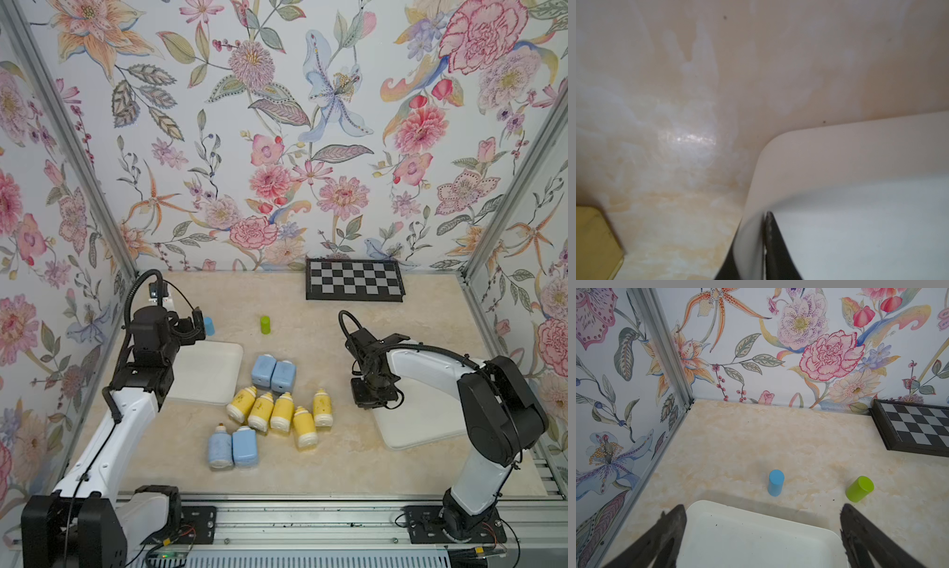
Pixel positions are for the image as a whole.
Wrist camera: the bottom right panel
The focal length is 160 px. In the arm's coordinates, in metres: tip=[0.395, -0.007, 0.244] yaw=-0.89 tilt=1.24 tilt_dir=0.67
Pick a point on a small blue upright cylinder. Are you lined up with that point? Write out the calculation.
Small blue upright cylinder: at (776, 482)
Spot straight below the gripper: (758, 560)
Gap right in the image: about 0.030 m
Gap up in the image: about 0.104 m
Image right, in the arm's axes = (cos(yaw), sin(yaw)) = (cos(-0.89), sin(-0.89)) = (0.629, -0.777)
Image up, in the arm's axes = (-sin(yaw), cos(yaw)) = (0.777, 0.629)
Move = gap right * image right + gap up * image up = 0.030 * (0.629, -0.777) + 0.104 * (0.777, 0.629) = (0.100, 0.042) m
New position = tip + move = (0.395, -0.007) + (0.100, 0.042) = (0.495, 0.035) m
Distance to move = sqrt(0.100^2 + 0.042^2) = 0.108 m
Lined up (within 0.02 m)? 0.108 >= 0.02, so no
